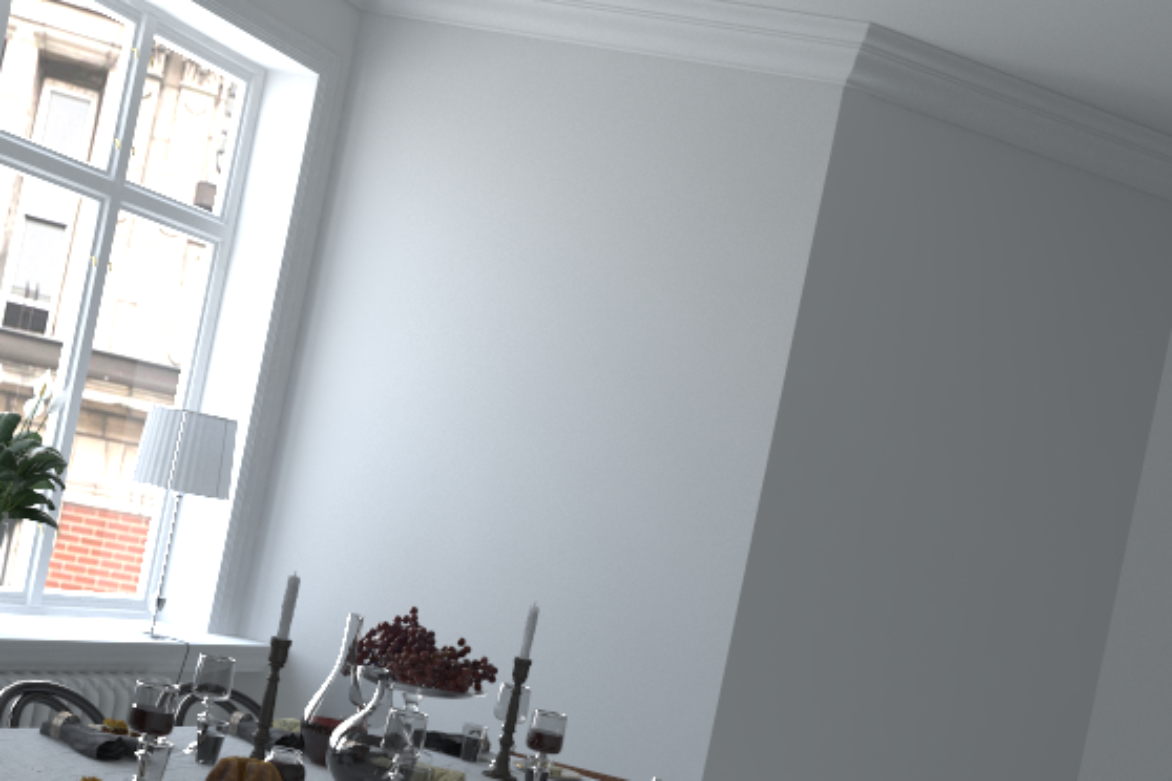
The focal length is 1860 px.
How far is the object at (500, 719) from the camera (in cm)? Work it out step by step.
Endpoints: (516, 688), (486, 775)
Physical size ~ 23.3 cm
Size in pixels = sqrt((516 - 486)**2 + (775 - 688)**2) = 92 px
Depth = focal length * physical size / size in pixels = 1860 * 23.3 / 92 = 471.1 cm
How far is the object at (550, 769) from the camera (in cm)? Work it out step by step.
Endpoints: (517, 773), (583, 772)
Physical size ~ 17.1 cm
Size in pixels = sqrt((583 - 517)**2 + (773 - 772)**2) = 66 px
Depth = focal length * physical size / size in pixels = 1860 * 17.1 / 66 = 481.9 cm
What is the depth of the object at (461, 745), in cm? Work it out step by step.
Endpoints: (424, 742), (489, 750)
Physical size ~ 17.3 cm
Size in pixels = sqrt((489 - 424)**2 + (750 - 742)**2) = 65 px
Depth = focal length * physical size / size in pixels = 1860 * 17.3 / 65 = 495.0 cm
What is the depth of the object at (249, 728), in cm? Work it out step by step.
Endpoints: (217, 729), (302, 740)
Physical size ~ 20.1 cm
Size in pixels = sqrt((302 - 217)**2 + (740 - 729)**2) = 86 px
Depth = focal length * physical size / size in pixels = 1860 * 20.1 / 86 = 434.7 cm
